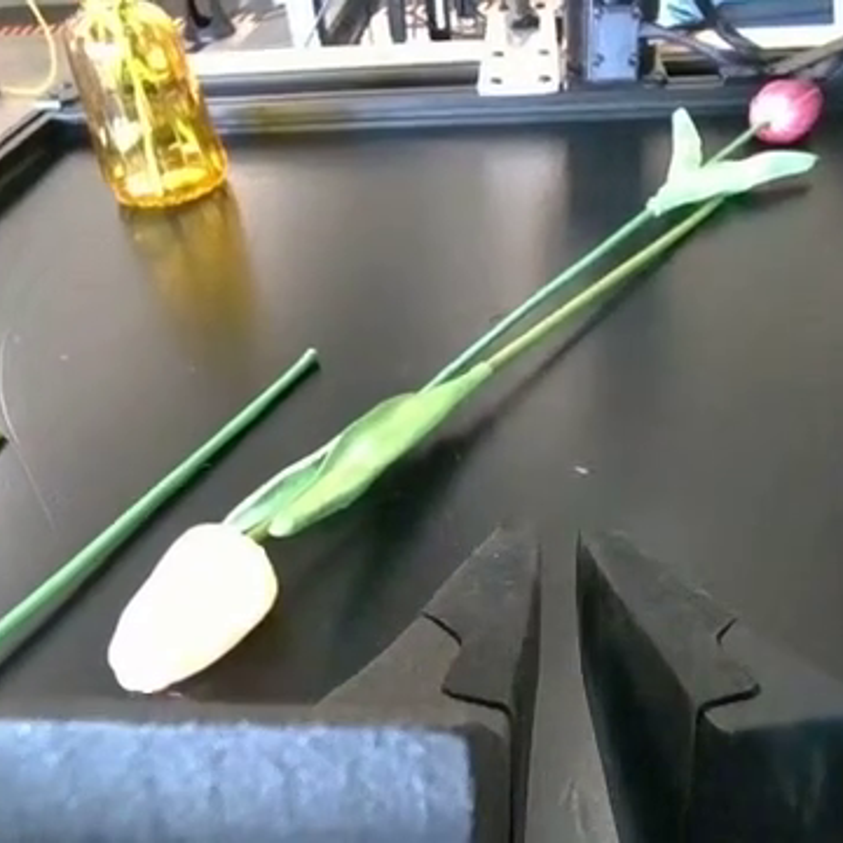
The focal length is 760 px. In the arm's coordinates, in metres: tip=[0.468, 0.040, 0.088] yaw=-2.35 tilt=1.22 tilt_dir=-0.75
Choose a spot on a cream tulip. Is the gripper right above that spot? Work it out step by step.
Cream tulip: pixel (193, 602)
Where the gripper would land: (573, 829)
Gap right in the picture ≈ -0.093 m
Gap up in the picture ≈ 0.047 m
Picture right, in the arm's axes = (cos(yaw), sin(yaw)) = (cos(-2.35), sin(-2.35)) = (-0.703, -0.711)
Picture up, in the arm's axes = (-sin(yaw), cos(yaw)) = (0.711, -0.703)
Move = gap right * picture right + gap up * picture up = -0.093 * (-0.703, -0.711) + 0.047 * (0.711, -0.703) = (0.099, 0.033) m
Target = tip + move = (0.468, 0.040) + (0.099, 0.033) = (0.567, 0.073) m
Distance to move = sqrt(0.099^2 + 0.033^2) = 0.104 m
Lined up (within 0.02 m)? 0.104 >= 0.02, so no
